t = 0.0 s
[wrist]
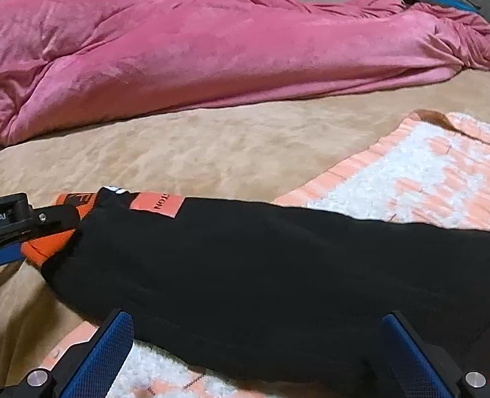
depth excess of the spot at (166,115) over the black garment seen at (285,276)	23.3cm
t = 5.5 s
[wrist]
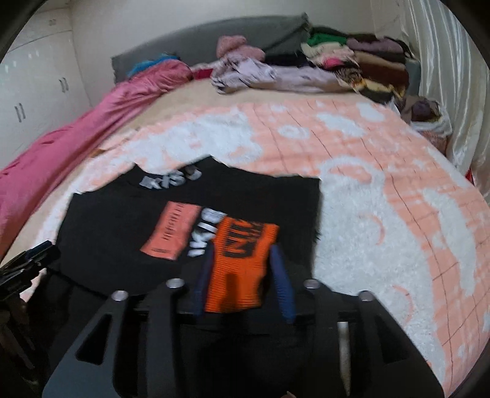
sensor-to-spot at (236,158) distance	28.6cm
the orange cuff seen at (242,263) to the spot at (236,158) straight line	18.6cm
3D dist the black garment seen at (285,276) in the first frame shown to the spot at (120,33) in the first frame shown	45.2cm
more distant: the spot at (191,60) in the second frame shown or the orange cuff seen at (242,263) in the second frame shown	the spot at (191,60) in the second frame shown
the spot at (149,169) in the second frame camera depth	31.0cm
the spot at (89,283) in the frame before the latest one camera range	17.6cm
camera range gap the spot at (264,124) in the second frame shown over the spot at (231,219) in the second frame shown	19.9cm
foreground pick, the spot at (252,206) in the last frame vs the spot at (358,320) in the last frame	the spot at (358,320) in the last frame
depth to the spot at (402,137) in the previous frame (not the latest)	34.2cm
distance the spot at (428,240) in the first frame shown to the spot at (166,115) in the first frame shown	35.9cm
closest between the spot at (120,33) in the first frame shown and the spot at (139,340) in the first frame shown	the spot at (139,340) in the first frame shown
